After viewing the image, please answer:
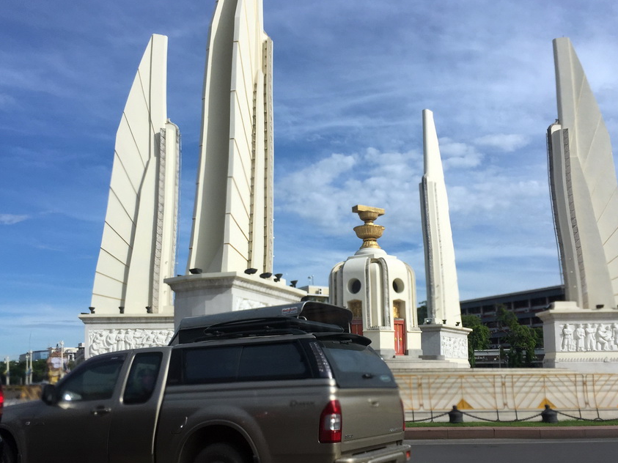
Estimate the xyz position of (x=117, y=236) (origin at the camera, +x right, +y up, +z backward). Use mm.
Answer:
(-6831, -172, -24212)

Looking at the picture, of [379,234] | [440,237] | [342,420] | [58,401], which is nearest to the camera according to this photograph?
[342,420]

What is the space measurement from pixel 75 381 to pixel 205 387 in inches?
63.2

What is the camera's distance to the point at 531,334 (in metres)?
68.5

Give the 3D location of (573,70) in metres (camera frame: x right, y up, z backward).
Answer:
(10.07, 6.12, -25.49)

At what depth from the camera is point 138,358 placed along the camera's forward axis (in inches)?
259

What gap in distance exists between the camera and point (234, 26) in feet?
59.0

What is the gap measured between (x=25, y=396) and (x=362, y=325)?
118 ft

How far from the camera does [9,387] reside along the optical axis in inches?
287

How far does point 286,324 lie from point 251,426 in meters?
1.23

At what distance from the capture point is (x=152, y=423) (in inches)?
240

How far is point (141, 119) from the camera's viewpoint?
84.8ft

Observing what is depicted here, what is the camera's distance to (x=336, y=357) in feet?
19.3

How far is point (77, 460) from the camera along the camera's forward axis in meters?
6.40

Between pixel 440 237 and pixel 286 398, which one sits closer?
pixel 286 398

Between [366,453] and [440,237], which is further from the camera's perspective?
[440,237]

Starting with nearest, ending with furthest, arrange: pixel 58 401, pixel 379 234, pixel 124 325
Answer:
pixel 58 401 → pixel 124 325 → pixel 379 234

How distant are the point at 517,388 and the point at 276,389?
466 inches

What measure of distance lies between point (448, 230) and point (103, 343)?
25867 mm

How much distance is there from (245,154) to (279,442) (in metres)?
12.6

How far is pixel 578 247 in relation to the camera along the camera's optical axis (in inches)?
928

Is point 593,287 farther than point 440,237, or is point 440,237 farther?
point 440,237

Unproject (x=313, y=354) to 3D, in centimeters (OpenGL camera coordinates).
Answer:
(4, -104, -568)
